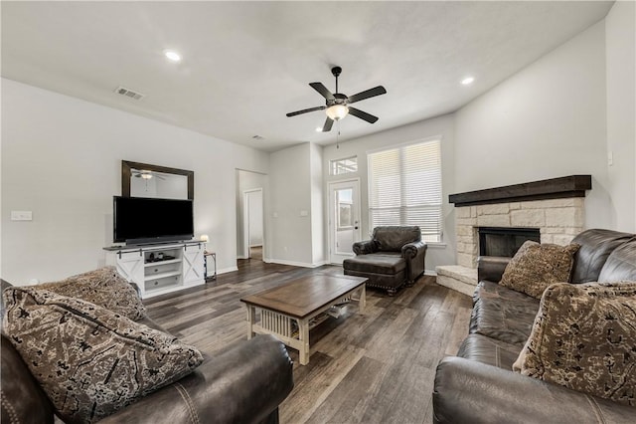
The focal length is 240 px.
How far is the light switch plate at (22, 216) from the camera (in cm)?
300.0
